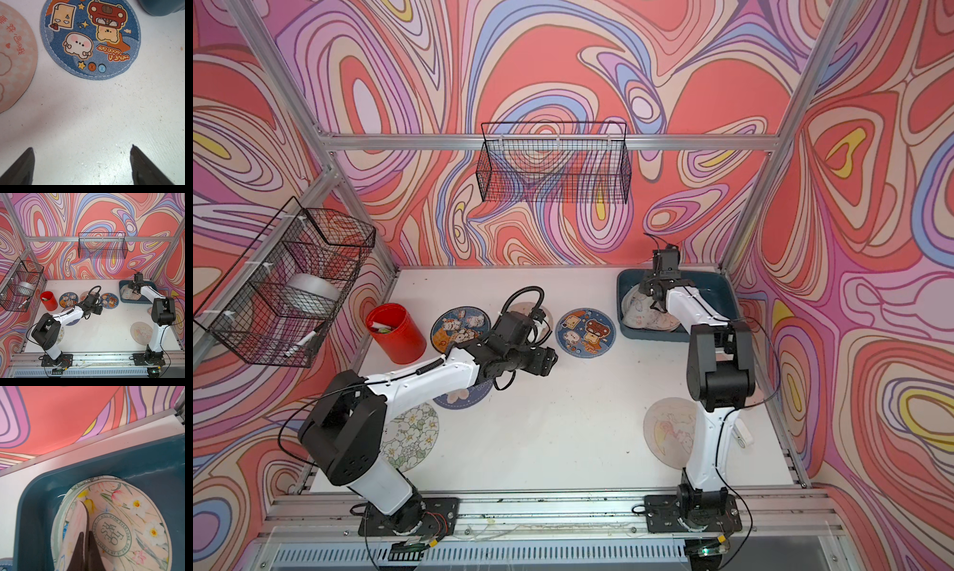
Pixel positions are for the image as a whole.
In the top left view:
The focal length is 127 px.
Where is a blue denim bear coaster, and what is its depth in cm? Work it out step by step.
Position in the image: (90, 31)
Opposite edges: (46, 0), (134, 60)
Size in the image = √((134 - 46)² + (60 - 0)²) = 107 px
True size ≈ 18.2 cm
Depth = focal length × true size / size in the image = 127 × 18.2 / 107 = 21.6 cm
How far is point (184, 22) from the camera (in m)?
0.268
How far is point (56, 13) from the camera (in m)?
0.218
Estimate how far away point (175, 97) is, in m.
0.226
